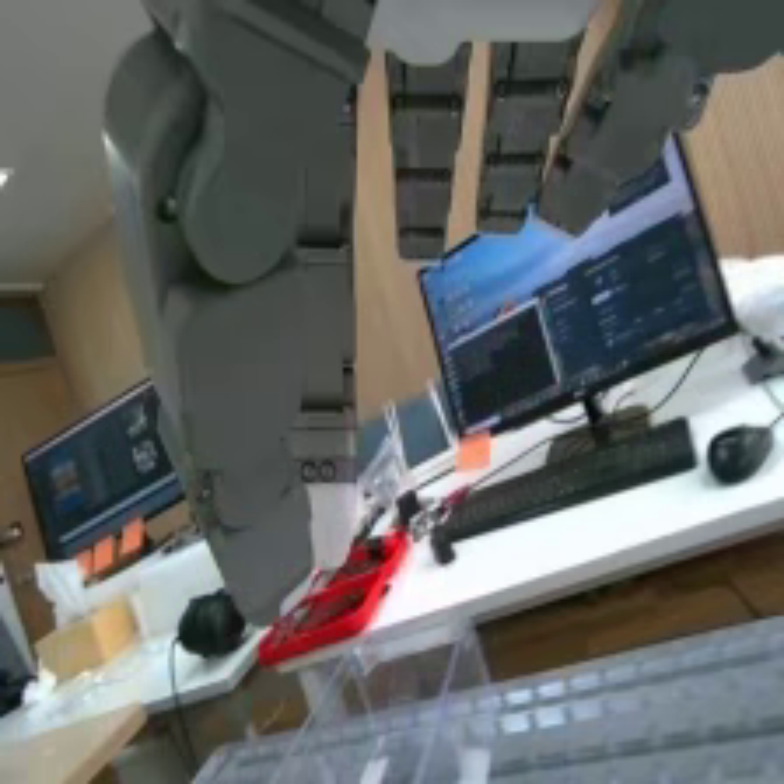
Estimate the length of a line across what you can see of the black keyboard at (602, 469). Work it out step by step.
Physical size ≈ 43.2 cm
Edge pixels: (448, 518), (692, 442)
Apparent size = sqrt((692 - 448)^2 + (518 - 442)^2) = 256 px
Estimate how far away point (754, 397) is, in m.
0.79
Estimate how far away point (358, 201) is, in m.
2.94
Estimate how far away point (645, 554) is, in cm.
58.3
